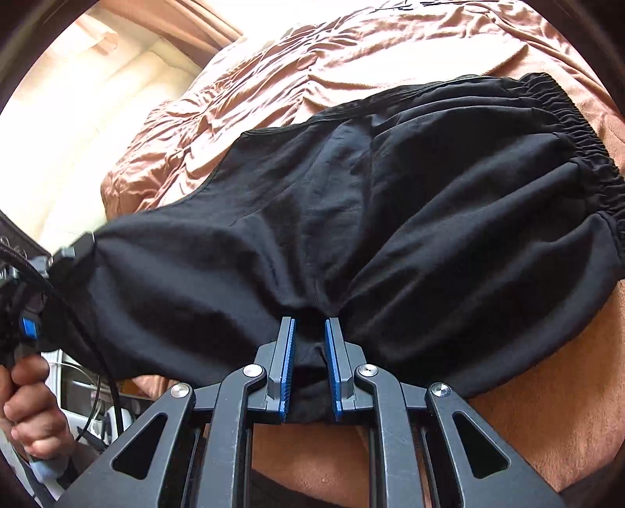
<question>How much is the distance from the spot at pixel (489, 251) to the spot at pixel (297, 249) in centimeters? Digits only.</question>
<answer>10.4</answer>
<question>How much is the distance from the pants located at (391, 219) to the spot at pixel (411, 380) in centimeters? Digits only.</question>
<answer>8.1</answer>
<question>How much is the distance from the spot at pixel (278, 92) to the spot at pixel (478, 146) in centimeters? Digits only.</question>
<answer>41.2</answer>
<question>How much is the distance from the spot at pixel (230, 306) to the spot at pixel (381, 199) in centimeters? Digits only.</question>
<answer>10.4</answer>
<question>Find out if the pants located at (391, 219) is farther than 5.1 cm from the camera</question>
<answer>yep</answer>
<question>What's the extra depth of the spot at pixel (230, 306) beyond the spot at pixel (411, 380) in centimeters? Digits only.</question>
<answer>3.9</answer>
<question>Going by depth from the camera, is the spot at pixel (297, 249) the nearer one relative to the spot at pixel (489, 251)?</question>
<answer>nope</answer>
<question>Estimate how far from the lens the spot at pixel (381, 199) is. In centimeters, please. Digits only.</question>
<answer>12.8</answer>
